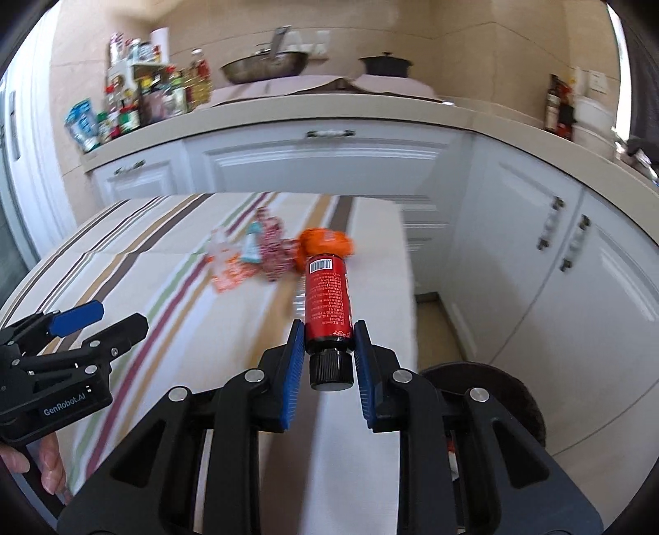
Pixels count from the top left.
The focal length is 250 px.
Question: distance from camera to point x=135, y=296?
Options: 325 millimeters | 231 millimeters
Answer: 231 millimeters

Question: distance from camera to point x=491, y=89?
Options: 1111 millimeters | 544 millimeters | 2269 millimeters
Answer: 544 millimeters

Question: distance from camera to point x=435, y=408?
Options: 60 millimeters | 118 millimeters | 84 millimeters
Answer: 60 millimeters

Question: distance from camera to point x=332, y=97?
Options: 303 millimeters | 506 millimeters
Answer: 506 millimeters

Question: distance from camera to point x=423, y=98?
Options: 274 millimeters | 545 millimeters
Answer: 545 millimeters

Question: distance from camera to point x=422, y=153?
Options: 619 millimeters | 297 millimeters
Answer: 619 millimeters

